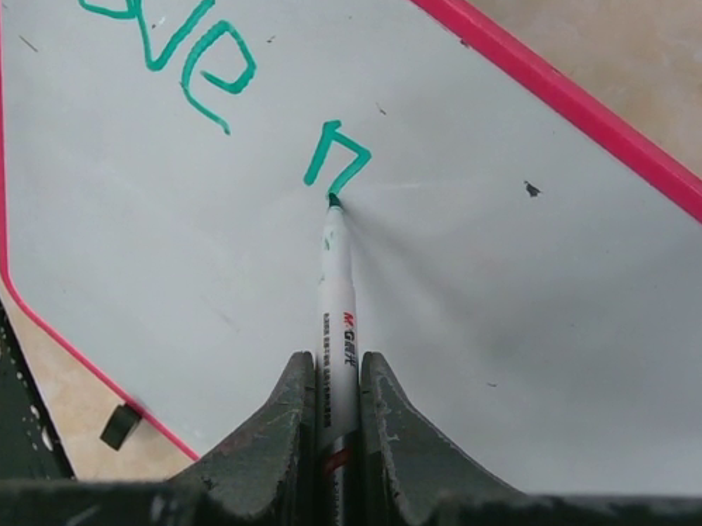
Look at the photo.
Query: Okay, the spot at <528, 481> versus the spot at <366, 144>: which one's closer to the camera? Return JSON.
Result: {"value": "spot at <366, 144>"}
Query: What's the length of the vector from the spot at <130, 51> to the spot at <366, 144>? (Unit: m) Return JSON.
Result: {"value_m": 0.086}
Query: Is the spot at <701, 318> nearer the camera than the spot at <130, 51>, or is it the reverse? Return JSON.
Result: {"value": "spot at <701, 318>"}
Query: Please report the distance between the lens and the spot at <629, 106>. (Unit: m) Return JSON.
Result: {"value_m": 0.360}
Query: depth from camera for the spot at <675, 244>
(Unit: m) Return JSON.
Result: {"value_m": 0.136}
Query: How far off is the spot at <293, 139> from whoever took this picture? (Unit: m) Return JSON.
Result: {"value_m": 0.178}
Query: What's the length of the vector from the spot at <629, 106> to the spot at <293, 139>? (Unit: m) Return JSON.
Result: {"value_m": 0.264}
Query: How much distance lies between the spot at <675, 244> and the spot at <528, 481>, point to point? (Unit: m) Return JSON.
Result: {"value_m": 0.105}
